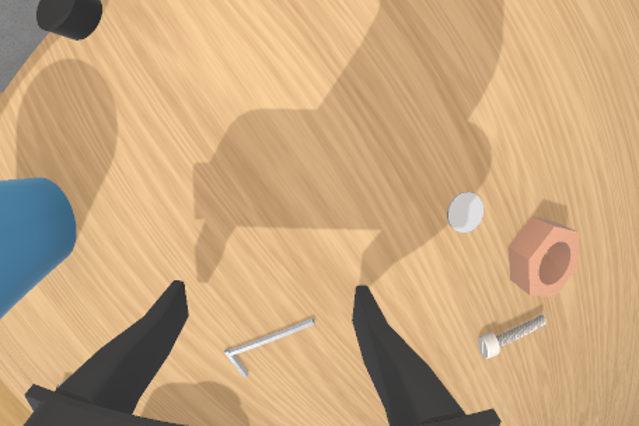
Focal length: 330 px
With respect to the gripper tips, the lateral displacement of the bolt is 5 in to the right.
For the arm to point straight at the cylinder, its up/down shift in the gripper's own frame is 5 in up.
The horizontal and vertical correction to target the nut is 6 in to the right and 0 in up.
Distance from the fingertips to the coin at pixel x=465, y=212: 4 in.
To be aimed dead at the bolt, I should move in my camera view down.
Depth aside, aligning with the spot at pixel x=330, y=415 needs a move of 1 in to the right and 4 in down.
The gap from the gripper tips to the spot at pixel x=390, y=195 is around 3 in.
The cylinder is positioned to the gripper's left.
